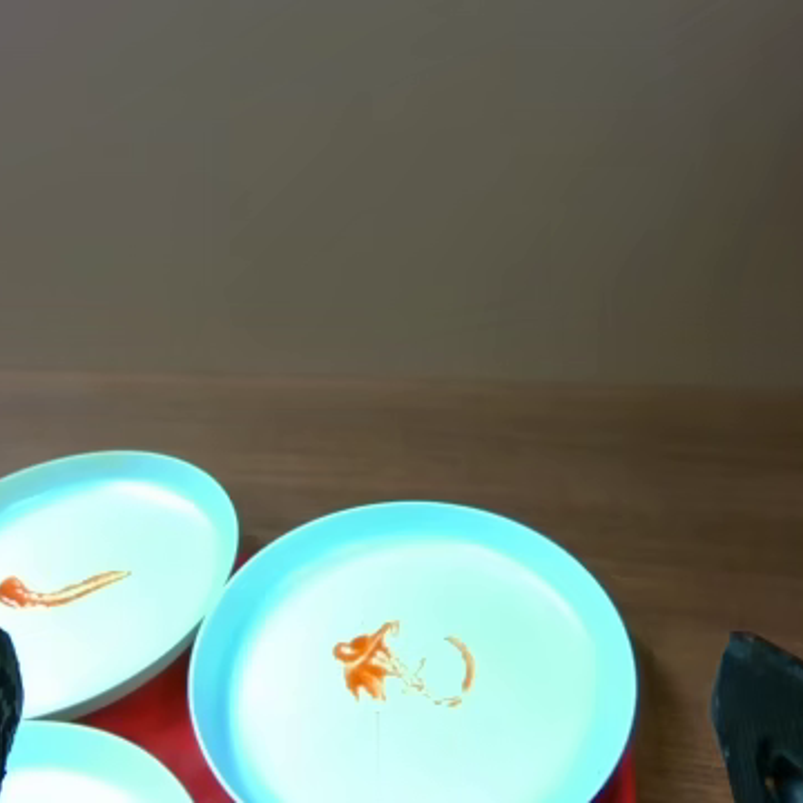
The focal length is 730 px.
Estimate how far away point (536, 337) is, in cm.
60.4
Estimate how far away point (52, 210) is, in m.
0.614
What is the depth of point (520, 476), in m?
0.486
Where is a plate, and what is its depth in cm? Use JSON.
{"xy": [494, 645], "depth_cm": 32.1}
